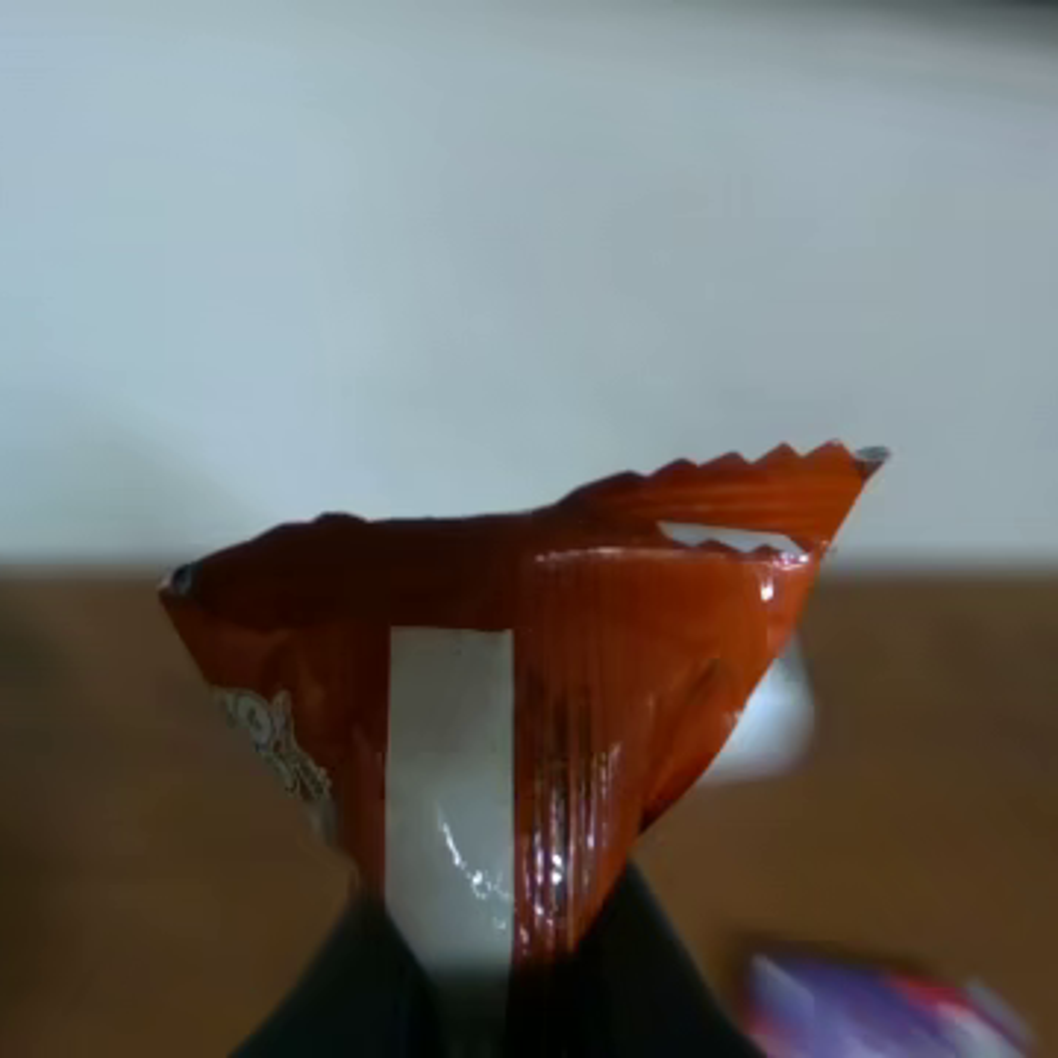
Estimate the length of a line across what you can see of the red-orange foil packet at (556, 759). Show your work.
Physical size ~ 3.3 cm
Opposite edges: (519, 516), (582, 931)
Size in pixels = sqrt((582 - 519)**2 + (931 - 516)**2) = 420 px
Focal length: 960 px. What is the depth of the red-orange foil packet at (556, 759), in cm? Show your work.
Depth = focal length * physical size / size in pixels = 960 * 3.3 / 420 = 7.5 cm
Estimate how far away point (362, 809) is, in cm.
7.4
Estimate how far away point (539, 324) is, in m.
0.532
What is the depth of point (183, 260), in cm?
47.5
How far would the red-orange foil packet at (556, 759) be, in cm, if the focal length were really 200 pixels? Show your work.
Depth = focal length * physical size / size in pixels = 200 * 3.3 / 420 = 1.6 cm
